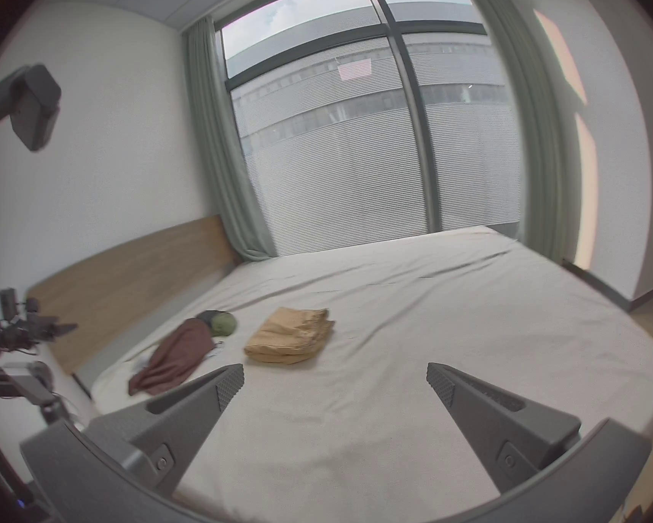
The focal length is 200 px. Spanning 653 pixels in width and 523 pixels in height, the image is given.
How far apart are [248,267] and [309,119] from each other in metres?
1.256

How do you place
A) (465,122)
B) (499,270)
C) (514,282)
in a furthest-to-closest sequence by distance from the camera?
1. (465,122)
2. (499,270)
3. (514,282)

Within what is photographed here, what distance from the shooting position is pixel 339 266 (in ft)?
3.587

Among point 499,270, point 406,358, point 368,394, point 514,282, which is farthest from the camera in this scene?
point 499,270

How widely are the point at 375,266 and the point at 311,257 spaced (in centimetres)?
55.1

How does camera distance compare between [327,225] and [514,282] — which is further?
[327,225]

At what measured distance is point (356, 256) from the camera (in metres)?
1.200

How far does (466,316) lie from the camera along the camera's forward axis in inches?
18.79

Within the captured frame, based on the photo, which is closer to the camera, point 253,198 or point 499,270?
point 499,270

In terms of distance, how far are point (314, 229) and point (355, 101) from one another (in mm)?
1049

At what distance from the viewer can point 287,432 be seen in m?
0.310

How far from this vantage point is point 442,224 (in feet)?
4.275

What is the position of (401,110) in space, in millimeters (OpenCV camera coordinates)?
(542, -1119, 1189)

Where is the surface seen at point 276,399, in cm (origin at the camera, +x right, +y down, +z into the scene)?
(-11.9, 31.8, 39.4)

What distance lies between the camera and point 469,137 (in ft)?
3.434

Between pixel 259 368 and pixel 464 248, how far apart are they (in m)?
1.093

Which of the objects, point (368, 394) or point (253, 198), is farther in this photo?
point (253, 198)

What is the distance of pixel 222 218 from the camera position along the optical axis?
4.909 feet

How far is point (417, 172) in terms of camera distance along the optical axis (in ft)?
4.342

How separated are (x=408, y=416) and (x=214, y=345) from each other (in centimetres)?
65.0

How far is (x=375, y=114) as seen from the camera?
1.240 meters

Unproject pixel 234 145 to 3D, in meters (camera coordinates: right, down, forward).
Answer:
(-0.724, -0.901, 1.340)

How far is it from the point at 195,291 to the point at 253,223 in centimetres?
67.3
